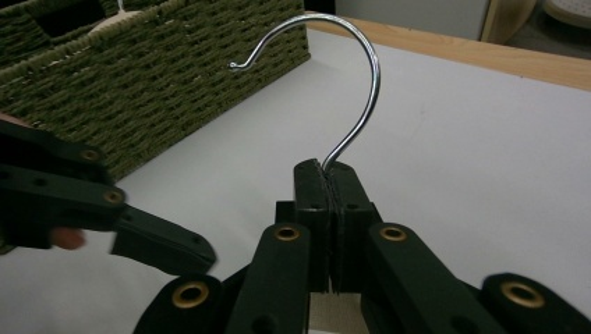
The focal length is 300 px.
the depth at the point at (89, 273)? About 22.1 cm
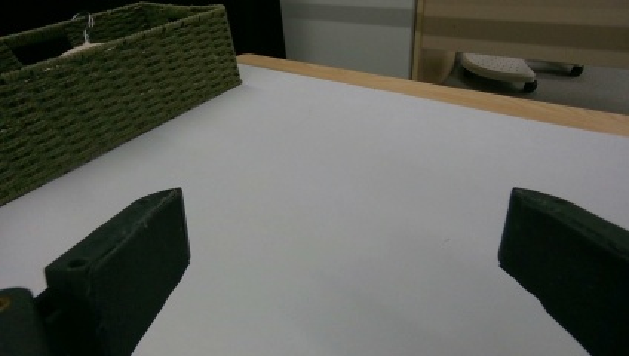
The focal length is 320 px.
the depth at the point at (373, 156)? About 34.7 cm
